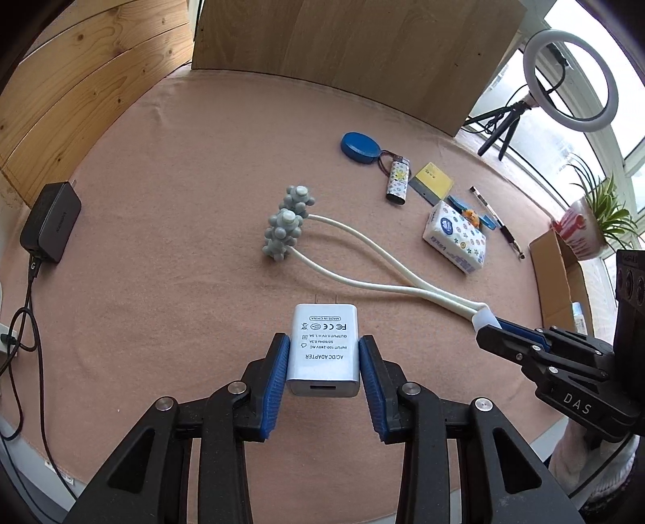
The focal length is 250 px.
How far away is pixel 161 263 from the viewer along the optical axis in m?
0.159

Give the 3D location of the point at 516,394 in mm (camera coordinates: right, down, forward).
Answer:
(236, 147, 210)

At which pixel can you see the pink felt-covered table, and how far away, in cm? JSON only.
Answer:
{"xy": [202, 201], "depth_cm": 19.0}

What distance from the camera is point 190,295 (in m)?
0.158

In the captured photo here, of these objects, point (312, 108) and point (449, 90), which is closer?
point (312, 108)

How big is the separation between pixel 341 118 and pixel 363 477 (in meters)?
0.413

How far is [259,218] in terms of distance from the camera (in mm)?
200

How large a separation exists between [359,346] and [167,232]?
169 millimetres

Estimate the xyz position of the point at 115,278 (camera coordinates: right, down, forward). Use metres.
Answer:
(-0.162, 0.003, 0.141)

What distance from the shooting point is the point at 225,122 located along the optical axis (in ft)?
0.785

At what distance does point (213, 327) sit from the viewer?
0.510 ft

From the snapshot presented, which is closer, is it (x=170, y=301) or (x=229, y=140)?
(x=170, y=301)

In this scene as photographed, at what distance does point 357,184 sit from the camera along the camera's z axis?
253 mm

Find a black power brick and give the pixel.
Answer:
(50, 221)

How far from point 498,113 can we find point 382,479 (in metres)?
0.693

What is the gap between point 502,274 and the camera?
0.280 metres

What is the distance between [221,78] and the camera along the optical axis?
0.287 m

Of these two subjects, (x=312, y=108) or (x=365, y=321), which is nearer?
(x=365, y=321)

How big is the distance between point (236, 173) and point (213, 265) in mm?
99
